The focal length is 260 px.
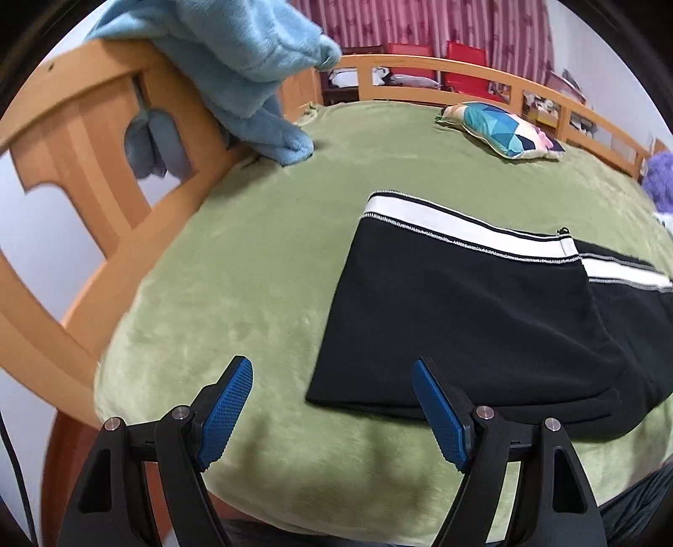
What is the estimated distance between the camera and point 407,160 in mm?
479

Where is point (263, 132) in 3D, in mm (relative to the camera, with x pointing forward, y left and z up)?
(463, 146, 341)

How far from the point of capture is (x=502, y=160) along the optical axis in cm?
48.6

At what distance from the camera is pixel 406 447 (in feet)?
0.529

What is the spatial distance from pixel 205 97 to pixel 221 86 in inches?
2.09

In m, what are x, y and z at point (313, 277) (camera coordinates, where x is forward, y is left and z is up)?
(0.284, 0.021, 0.017)

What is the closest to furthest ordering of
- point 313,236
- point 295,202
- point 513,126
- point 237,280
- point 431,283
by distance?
point 431,283 → point 237,280 → point 313,236 → point 295,202 → point 513,126

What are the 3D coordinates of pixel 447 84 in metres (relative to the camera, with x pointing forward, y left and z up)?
(1.383, -0.904, 1.628)

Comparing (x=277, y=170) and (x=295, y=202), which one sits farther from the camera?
(x=277, y=170)

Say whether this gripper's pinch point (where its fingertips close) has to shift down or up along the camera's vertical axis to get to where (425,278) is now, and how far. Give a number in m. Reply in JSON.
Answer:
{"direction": "up", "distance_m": 0.049}

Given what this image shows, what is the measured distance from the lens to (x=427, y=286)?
23.8 centimetres

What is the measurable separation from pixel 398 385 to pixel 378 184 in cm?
35.0

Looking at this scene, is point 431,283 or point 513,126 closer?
point 431,283

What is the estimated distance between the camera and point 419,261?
0.257m

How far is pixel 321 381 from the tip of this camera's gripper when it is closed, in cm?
6.4

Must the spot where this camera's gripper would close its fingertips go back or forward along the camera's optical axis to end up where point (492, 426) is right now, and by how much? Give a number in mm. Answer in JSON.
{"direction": "back", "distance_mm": 68}

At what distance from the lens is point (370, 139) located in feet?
1.927

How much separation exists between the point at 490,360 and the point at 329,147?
22.99 inches

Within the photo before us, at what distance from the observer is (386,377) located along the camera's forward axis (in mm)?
179

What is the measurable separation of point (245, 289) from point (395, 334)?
16.8 cm

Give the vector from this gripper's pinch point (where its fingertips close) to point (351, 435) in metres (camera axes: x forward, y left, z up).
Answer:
(0.041, -0.014, -0.071)

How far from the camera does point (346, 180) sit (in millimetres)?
433

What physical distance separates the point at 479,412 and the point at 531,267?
0.248m

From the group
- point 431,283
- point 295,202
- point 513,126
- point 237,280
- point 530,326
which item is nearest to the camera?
point 530,326

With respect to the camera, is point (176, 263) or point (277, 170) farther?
point (277, 170)

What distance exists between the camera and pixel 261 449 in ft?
0.536

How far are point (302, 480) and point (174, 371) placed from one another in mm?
150
